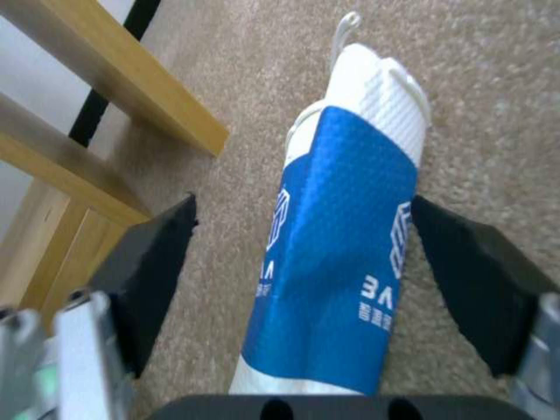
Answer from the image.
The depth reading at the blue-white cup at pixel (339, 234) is 11.0 centimeters.
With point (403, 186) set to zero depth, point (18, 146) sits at 10.0 centimeters.
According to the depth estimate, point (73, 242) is 25.6 centimeters from the camera.
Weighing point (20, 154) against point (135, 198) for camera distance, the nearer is point (20, 154).
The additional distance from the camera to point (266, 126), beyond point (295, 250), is 14.6 centimeters.
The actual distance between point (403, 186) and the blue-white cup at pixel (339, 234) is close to 3.6 centimeters.
